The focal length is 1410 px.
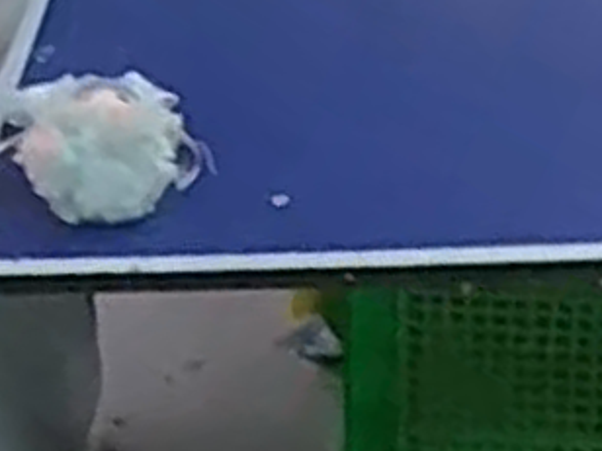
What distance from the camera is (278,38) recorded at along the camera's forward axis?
5.026ft

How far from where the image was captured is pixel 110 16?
4.525ft

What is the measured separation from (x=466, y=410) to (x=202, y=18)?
49.5 cm

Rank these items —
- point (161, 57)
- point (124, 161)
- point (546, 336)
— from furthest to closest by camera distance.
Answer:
point (161, 57) > point (546, 336) > point (124, 161)

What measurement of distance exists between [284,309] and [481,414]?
1.818ft

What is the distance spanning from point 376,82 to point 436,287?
42.3 cm

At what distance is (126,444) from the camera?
1633 millimetres

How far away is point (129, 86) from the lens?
106.4 cm

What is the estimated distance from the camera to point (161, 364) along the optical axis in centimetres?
170.2

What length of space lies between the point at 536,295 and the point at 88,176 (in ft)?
1.431

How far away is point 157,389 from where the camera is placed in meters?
1.708

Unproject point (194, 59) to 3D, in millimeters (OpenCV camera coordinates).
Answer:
(-110, -173, 1467)

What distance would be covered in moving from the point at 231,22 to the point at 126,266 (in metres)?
0.644

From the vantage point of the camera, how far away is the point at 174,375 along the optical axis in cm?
172.3

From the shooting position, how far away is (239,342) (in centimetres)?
177.2

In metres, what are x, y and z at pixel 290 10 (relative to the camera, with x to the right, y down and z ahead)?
(-0.012, -0.233, 1.535)

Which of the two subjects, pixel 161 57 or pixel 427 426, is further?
pixel 161 57

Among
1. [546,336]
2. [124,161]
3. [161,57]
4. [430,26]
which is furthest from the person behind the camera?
[430,26]

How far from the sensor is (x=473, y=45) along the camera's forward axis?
1598 mm

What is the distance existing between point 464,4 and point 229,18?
0.274 meters

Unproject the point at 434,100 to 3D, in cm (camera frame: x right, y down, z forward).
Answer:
(14.6, -13.9, 159.9)

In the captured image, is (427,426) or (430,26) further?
(430,26)
